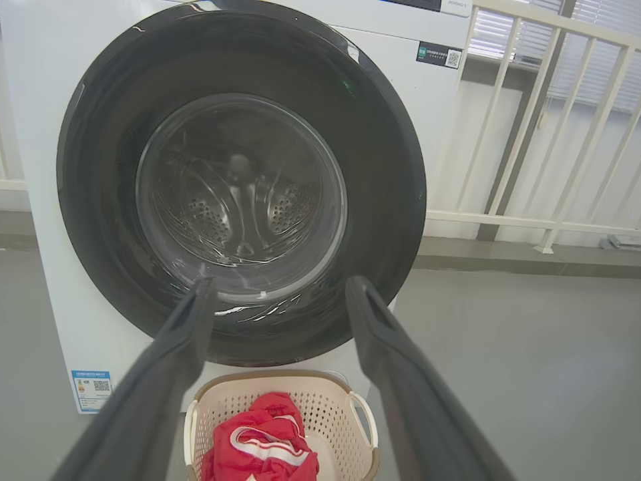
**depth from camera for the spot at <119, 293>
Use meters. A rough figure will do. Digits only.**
0.46

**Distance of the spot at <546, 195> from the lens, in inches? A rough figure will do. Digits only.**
74

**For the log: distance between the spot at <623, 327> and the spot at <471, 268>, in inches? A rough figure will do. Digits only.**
23

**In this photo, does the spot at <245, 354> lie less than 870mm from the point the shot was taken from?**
yes

